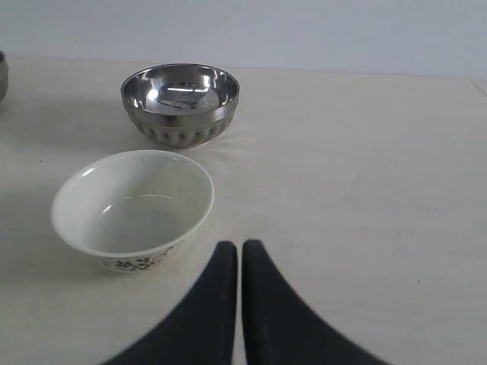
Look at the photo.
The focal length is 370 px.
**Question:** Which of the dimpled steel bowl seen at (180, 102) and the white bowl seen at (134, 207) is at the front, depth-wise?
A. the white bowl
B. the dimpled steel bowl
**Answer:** A. the white bowl

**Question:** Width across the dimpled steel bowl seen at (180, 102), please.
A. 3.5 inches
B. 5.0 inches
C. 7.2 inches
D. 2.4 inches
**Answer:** B. 5.0 inches

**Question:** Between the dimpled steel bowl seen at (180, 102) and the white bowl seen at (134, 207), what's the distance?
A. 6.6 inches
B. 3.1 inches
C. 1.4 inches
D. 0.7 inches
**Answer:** A. 6.6 inches

